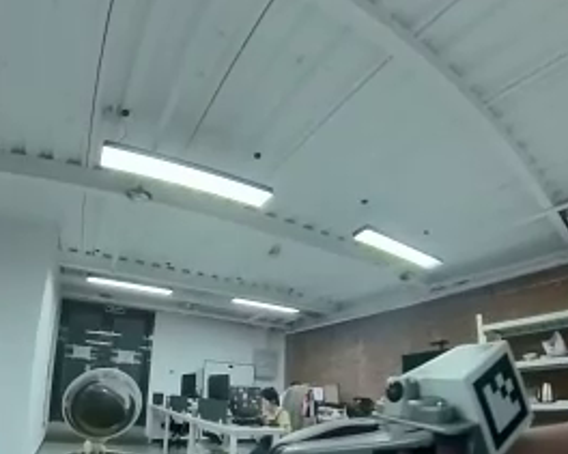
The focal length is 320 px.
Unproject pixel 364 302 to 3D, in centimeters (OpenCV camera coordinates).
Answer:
(134.9, 118.4, 531.5)

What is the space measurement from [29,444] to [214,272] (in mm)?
3346

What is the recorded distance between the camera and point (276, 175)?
287.0 cm

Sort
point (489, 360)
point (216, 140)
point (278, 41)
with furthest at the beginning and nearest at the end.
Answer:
point (216, 140), point (278, 41), point (489, 360)

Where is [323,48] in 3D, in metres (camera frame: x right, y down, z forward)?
(0.245, -1.016, 1.886)

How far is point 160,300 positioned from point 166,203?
214.9 cm

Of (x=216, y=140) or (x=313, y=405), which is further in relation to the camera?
(x=313, y=405)

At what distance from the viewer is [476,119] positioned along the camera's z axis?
80.04 inches

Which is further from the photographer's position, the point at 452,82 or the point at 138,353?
the point at 138,353

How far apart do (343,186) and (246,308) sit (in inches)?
102.87

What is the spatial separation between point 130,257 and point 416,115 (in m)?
3.677

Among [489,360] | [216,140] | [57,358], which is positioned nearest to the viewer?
[489,360]

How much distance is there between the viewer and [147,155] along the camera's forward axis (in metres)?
1.941

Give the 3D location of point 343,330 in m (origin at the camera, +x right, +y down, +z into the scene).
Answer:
(1.082, 1.758, 5.576)

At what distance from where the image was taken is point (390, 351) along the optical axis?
4.777m

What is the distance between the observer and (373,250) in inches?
163.34

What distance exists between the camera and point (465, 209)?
329.2 cm

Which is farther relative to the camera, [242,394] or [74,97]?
[242,394]

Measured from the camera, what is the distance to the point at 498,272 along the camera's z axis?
4075mm

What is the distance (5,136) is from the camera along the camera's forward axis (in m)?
2.041

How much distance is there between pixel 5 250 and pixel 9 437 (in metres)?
2.065

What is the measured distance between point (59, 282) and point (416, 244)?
15.479 feet

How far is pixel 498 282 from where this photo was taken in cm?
400.0
